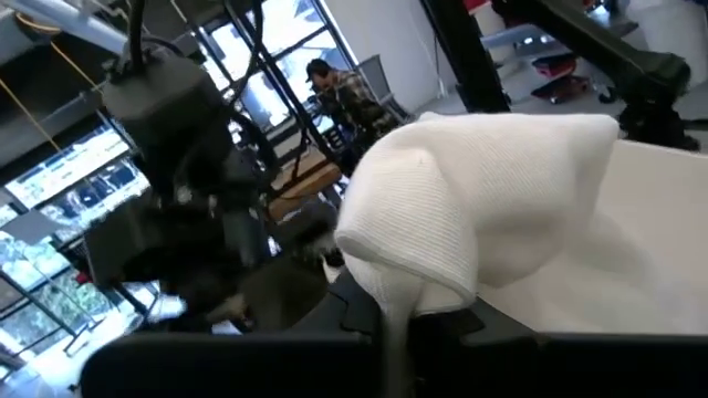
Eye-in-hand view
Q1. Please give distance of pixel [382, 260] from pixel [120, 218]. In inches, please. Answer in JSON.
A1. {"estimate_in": 6.3}

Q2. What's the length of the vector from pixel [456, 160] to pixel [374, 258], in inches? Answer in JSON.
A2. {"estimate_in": 1.2}

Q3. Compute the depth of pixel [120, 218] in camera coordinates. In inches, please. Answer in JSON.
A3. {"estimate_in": 6.9}

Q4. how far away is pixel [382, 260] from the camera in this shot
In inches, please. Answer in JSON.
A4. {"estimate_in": 2.8}

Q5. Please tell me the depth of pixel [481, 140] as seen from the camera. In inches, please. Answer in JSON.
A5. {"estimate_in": 3.4}

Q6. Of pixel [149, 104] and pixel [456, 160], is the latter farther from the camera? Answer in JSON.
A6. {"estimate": false}

